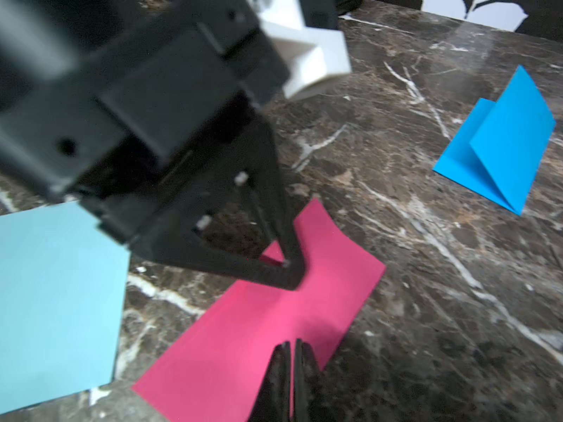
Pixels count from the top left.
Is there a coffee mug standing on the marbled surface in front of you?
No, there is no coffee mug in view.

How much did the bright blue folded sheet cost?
Can't tell from the photo.

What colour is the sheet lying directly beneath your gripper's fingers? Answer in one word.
Pink

Which is at less depth: the spot at pixel (406, 400) or the spot at pixel (449, 147)?
The spot at pixel (406, 400).

Compare the spot at pixel (215, 392) with the spot at pixel (349, 229): which one is closer to the camera?
The spot at pixel (215, 392).

distance from camera to the pink paper near (247, 329) (centimeters)?
11.7 cm.

need distance the pink paper near (247, 329) to the spot at pixel (406, 400)
Use centimeters.
7.9 cm.

